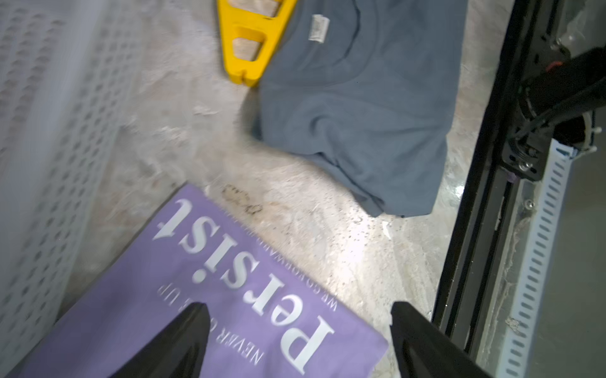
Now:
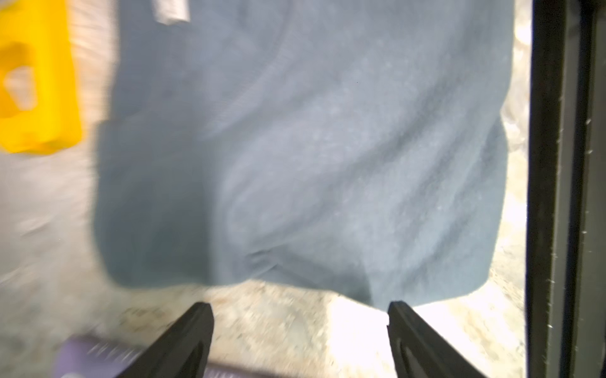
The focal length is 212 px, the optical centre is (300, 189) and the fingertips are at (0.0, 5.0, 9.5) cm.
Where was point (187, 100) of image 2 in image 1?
[313, 77]
